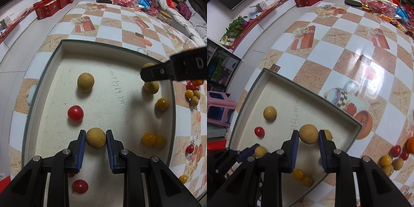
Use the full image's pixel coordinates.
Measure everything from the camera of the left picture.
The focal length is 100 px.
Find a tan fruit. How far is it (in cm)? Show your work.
Location: (95, 138)
Endpoints: (95, 127), (95, 149)
Size in the image = 149 - 127 = 22 px
Real size ≈ 2.7 cm
Distance from the camera = focal length * real size / size in the image = 100 * 2.7 / 22 = 12.3 cm
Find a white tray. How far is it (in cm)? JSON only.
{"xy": [62, 50], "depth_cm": 15.8}
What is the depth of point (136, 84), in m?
0.162
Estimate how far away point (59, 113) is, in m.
0.143
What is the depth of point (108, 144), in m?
0.095
